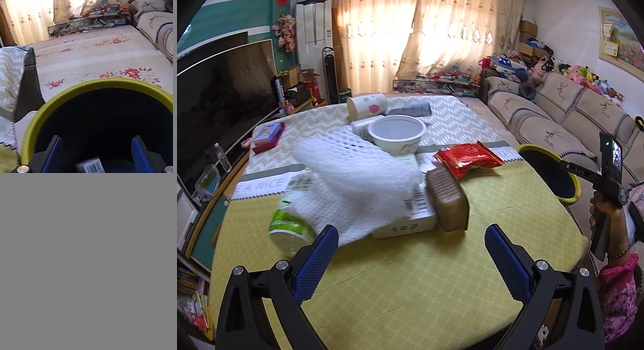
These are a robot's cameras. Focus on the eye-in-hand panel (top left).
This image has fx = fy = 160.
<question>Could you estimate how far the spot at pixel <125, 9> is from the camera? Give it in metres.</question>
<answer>2.307 m</answer>
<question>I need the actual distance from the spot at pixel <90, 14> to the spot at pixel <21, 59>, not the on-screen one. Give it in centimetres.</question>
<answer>223.3 cm</answer>
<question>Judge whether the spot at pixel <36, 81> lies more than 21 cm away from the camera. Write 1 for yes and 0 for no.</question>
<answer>1</answer>
